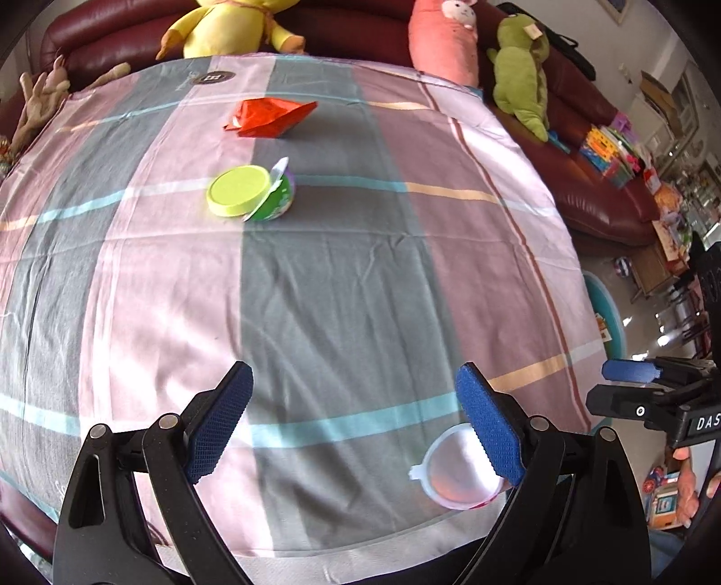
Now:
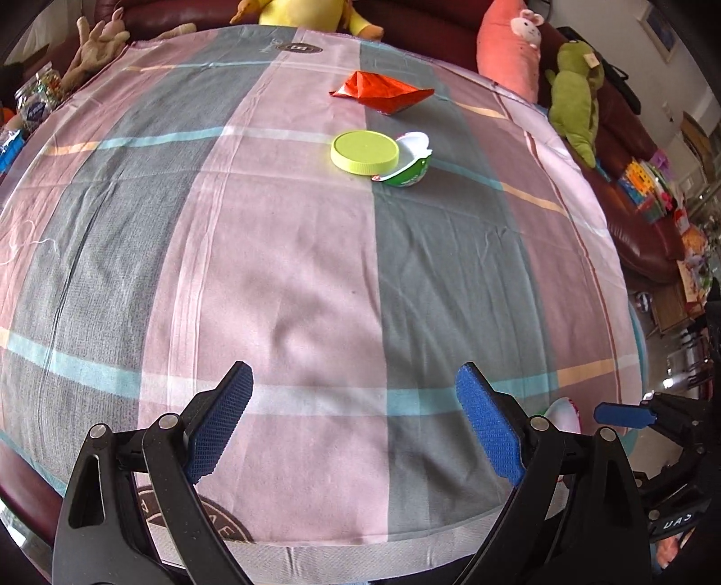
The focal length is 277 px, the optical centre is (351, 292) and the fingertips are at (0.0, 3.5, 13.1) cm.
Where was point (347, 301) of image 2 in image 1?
[211, 347]
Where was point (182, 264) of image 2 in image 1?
[95, 329]
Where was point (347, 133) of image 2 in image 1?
[226, 173]
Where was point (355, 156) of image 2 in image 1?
[225, 199]
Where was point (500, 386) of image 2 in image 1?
[385, 414]
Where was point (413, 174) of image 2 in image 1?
[272, 207]
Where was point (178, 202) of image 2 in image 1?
[89, 274]
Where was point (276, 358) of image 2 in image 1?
[160, 402]
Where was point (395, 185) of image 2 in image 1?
[263, 220]
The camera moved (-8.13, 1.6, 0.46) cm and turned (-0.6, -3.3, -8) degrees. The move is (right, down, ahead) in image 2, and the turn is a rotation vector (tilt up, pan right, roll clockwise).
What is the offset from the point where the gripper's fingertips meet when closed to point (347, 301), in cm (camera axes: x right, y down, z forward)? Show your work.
In image 1: (211, 347)
Lens distortion: too large to triangulate
Depth by eye: about 15.8 cm
Right of the camera = (x - centre x) * depth / focal length = (347 - 351) * 15.8 / 277 = -0.2 cm
Down from the camera = (y - centre y) * depth / focal length = (301 - 292) * 15.8 / 277 = 0.5 cm
From the fingertips = (right, down, depth) - fingertips = (-0.2, 0.5, 15.8) - (0.0, 3.5, 13.1) = (-0.2, -3.0, 2.7) cm
Between the fingers? no
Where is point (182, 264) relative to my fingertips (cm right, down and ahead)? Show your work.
In image 1: (95, 329)
Lens distortion: too large to triangulate
Depth by eye: about 14.3 cm
Right of the camera: about -10.1 cm
Down from the camera: about -1.7 cm
From the fingertips = (right, down, depth) - fingertips = (-10.1, -1.7, 14.3) - (0.0, 3.5, 13.1) = (-10.1, -5.2, 1.2) cm
Between the fingers? no
